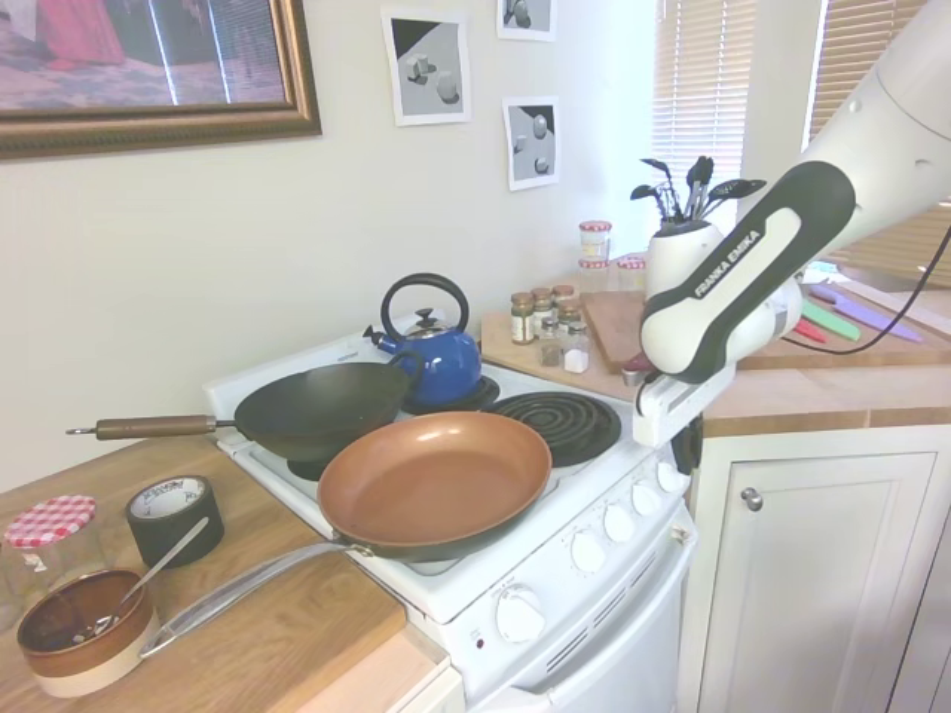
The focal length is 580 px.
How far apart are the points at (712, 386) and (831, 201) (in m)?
0.380
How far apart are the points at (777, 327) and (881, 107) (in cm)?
23.5
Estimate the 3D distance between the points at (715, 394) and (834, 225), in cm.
38.1
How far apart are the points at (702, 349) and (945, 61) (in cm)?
26.9
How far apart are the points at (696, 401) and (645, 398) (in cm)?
9.9
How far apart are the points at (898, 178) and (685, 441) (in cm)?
43.5
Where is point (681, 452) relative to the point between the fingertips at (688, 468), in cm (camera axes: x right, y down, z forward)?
-1.8, -2.6, -2.2
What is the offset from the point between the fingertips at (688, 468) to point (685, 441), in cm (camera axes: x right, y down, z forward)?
-1.9, -4.3, -4.1
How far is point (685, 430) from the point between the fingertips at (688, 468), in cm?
8.6
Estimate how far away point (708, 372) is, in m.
0.564
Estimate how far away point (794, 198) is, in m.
0.445
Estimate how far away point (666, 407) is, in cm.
70.1
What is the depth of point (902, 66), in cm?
38.8
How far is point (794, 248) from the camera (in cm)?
45.5
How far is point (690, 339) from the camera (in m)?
0.553
